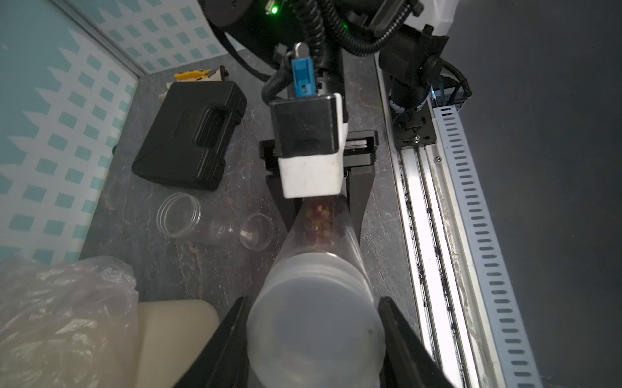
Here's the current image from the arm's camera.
1. Robot, how far forward along the tool axis is the black plastic case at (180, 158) from your fingertips?
A) 670 millimetres
B) 354 millimetres
C) 1269 millimetres
B) 354 millimetres
2. Please say whether the black plastic case lies to the right of the robot's hand.
A) Yes
B) No
B) No
